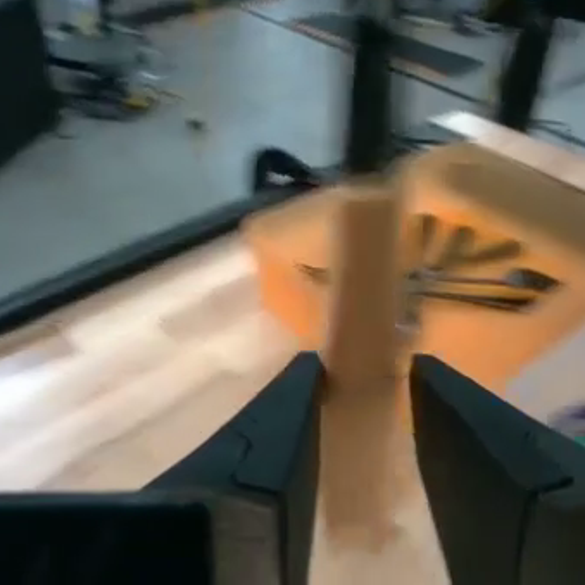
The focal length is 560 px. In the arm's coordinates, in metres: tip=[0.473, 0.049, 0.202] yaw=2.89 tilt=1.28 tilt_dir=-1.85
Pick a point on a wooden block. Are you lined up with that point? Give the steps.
Wooden block: pixel (366, 292)
Going straight down, the gripper lands at: (369, 377)
Gap right in the image: about -0.002 m
Gap up in the image: about 0.007 m
Image right, in the arm's axes = (cos(yaw), sin(yaw)) = (cos(2.89), sin(2.89)) = (-0.969, 0.249)
Image up, in the arm's axes = (-sin(yaw), cos(yaw)) = (-0.249, -0.969)
Move = gap right * image right + gap up * image up = -0.002 * (-0.969, 0.249) + 0.007 * (-0.249, -0.969) = (0.000, -0.007) m
Goal = tip + move = (0.473, 0.049) + (0.000, -0.007) = (0.473, 0.042) m
Length of the move = sqrt(0.000^2 + (-0.007)^2) = 0.007 m
Lined up (within 0.02 m)? 0.007 < 0.02, so yes
